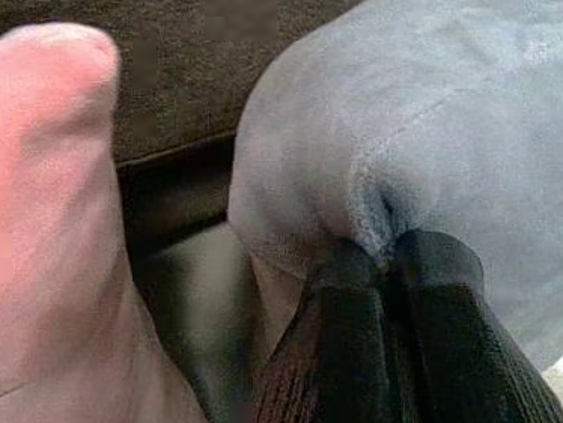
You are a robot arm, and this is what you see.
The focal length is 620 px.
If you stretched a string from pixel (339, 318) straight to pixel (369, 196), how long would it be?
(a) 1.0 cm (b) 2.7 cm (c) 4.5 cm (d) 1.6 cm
b
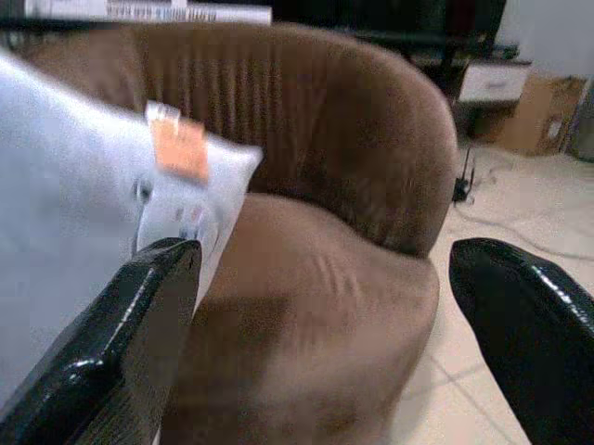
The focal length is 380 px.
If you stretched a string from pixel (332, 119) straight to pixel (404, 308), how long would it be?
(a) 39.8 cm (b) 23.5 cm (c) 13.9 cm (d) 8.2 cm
a
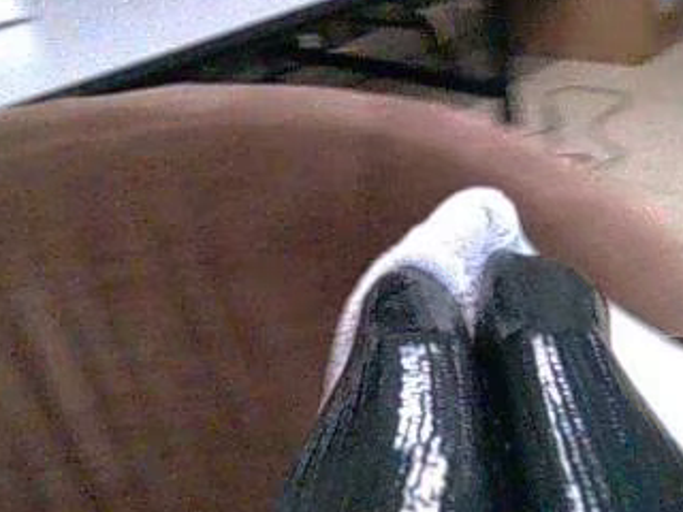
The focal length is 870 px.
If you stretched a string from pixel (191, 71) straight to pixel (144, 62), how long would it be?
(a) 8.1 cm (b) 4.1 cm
a
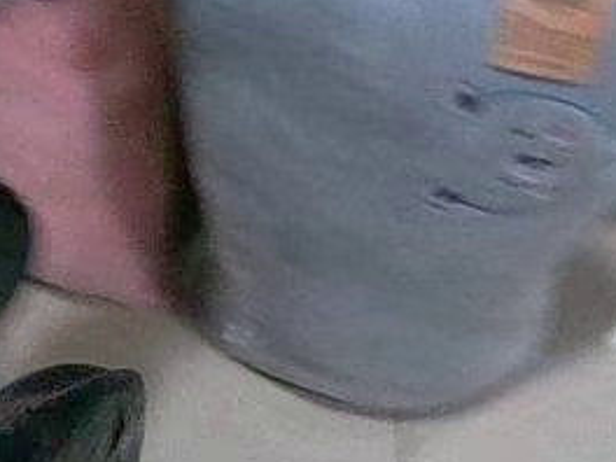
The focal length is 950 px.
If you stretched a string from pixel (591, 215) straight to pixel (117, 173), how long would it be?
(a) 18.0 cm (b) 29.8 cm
b
